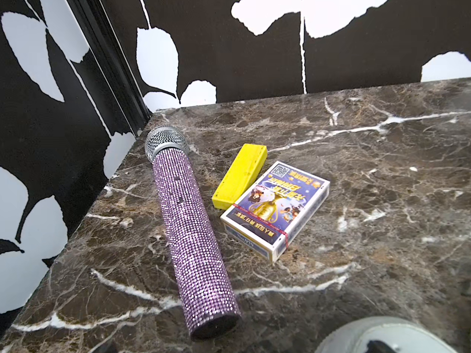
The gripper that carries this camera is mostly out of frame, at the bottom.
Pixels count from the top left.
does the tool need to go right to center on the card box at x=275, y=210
Yes
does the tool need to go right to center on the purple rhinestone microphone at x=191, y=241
No
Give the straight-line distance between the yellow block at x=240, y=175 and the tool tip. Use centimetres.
19.5 cm, roughly.
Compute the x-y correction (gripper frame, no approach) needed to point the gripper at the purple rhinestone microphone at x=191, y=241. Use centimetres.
Move 3.6 cm left and 2.2 cm down.
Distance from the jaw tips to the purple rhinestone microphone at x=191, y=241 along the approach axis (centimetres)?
That'd be 10.5 cm.
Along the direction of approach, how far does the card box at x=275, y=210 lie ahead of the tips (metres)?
I'd say 0.137 m.
